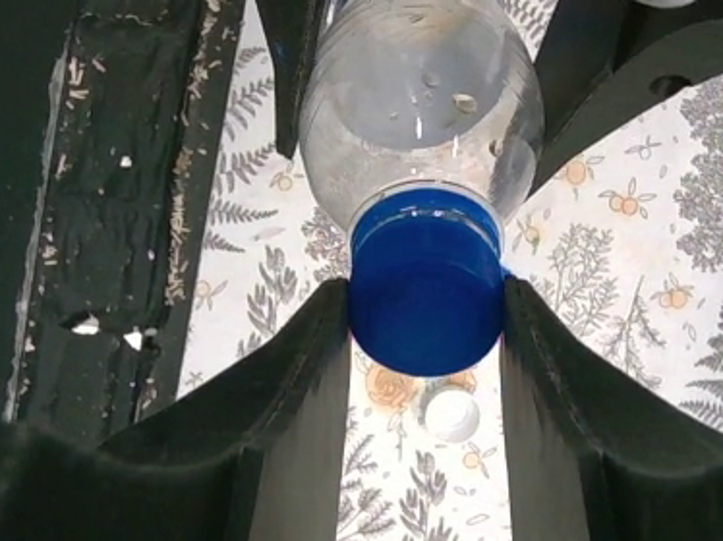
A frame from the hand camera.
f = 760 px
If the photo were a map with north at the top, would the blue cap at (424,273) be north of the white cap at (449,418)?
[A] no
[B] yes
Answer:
[B]
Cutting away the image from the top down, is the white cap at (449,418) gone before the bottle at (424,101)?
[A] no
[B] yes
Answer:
[A]
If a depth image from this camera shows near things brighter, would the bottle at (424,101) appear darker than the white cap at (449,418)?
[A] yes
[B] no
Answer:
[B]
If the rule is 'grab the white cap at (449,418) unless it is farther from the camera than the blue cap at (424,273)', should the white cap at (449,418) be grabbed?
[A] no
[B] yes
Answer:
[A]
